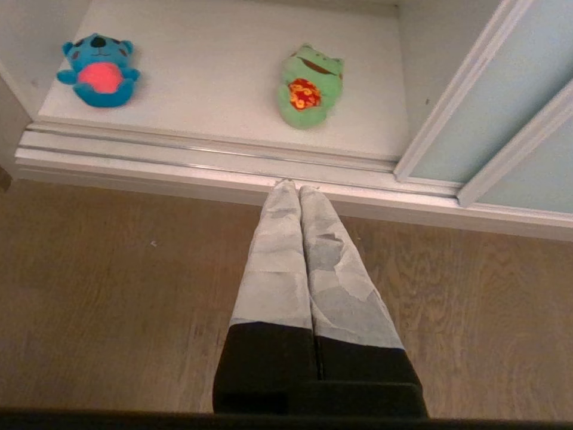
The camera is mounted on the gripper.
Do you think the sliding wardrobe door at pixel (527,77) or the teal-blue bear at pixel (99,74) is closer to the camera? -> the sliding wardrobe door
Given the spot at (560,132) and the spot at (264,60), return the one farther from the camera. -> the spot at (264,60)
Guess how far the spot at (498,180) is from the lens. -> 69.0 centimetres
Distance of the spot at (560,132) relative to the green frog at pixel (308,86)? -> 42.7 centimetres
Need depth of the green frog at pixel (308,86) from the camera. -> 77.7 centimetres
For this image, determine the depth of the spot at (123,141). -> 76.6 centimetres
